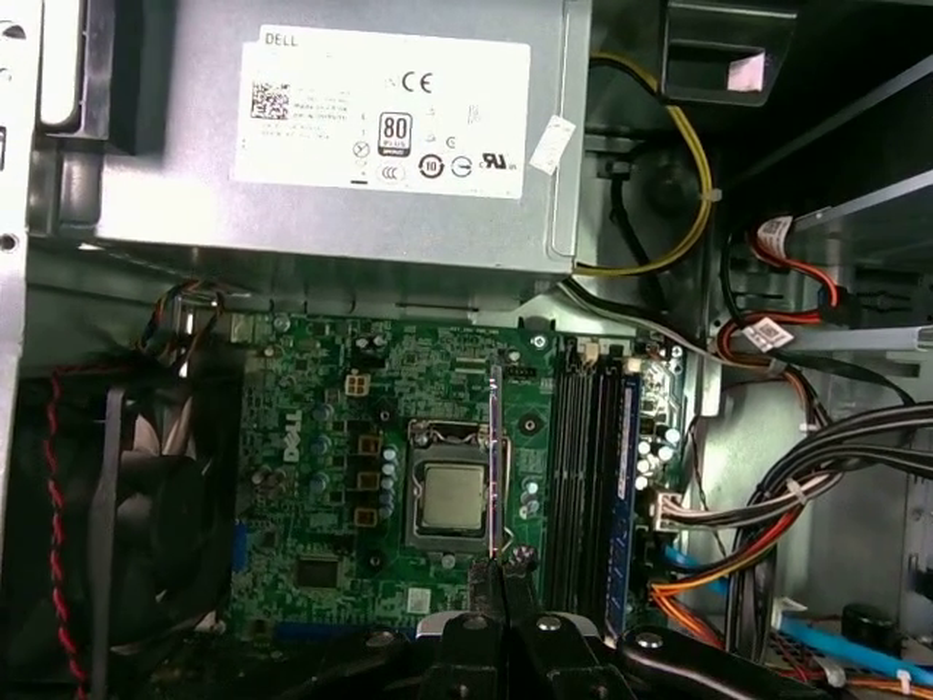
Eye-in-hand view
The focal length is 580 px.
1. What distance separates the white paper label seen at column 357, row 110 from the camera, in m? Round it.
Its depth is about 0.16 m.
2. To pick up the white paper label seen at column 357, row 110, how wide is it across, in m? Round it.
Best guess: 0.04 m.
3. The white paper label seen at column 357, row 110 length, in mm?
Looks like 77 mm.
